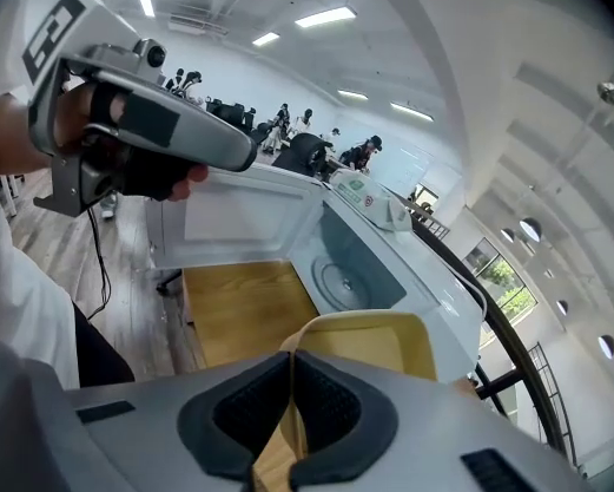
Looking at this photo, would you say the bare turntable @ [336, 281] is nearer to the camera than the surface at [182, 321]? Yes.
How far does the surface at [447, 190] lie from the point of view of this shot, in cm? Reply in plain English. Relative to the camera, the surface at [447, 190] sits at a depth of 396.9 cm.
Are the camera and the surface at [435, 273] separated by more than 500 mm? No.
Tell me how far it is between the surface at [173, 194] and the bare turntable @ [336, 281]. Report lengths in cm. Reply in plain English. Going straight from the surface at [173, 194] to the bare turntable @ [336, 281] covers 46.6 cm.
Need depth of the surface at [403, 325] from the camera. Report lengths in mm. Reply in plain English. From where the picture was taken, the surface at [403, 325] is about 160 mm away.
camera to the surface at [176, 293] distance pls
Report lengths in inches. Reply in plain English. The surface at [176, 293] has a depth from the camera of 41.0 in.
